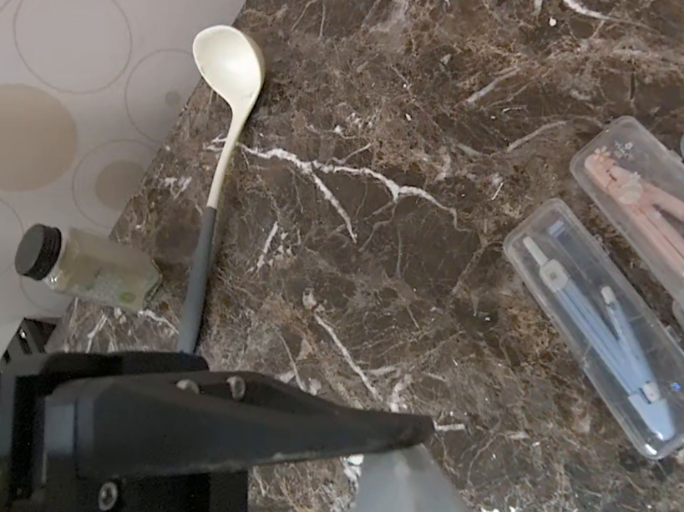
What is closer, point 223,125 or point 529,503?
point 529,503

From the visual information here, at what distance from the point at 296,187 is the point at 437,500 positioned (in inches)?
16.11

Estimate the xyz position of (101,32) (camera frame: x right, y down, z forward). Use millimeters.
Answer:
(-238, -213, 611)

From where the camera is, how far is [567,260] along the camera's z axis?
0.302 metres

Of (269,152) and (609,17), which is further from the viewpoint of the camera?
(269,152)

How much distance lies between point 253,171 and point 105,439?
1.315ft

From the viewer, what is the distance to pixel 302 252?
455 millimetres

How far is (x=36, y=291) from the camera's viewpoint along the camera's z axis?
2.277 feet

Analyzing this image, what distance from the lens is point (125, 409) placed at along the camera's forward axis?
138mm

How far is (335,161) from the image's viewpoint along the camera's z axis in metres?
0.460

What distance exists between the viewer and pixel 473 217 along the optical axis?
0.362 meters

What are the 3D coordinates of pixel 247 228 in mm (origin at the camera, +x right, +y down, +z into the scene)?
(-77, -23, 505)

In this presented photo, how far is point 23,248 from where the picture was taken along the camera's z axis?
0.506 meters

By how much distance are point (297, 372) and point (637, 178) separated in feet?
0.867

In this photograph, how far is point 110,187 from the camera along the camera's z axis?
0.688 meters

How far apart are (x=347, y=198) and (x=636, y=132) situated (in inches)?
8.57

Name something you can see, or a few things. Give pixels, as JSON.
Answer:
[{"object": "small glass bottle", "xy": [83, 268]}]

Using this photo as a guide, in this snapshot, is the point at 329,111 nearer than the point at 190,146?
Yes
